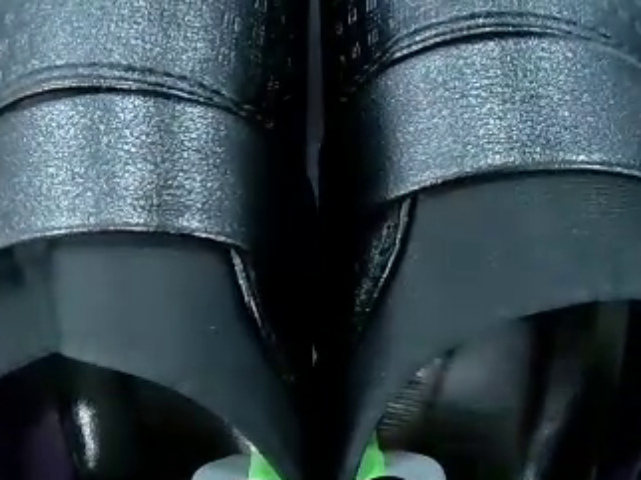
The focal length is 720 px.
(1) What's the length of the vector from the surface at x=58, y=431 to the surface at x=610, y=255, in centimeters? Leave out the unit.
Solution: 9.9
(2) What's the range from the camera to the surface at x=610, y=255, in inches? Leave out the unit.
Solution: 3.7
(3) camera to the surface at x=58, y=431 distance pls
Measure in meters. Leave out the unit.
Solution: 0.125
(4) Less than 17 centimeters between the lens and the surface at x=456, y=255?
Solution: yes
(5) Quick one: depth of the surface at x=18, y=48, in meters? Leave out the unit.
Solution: 0.103
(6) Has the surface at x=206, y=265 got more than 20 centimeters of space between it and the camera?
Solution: no
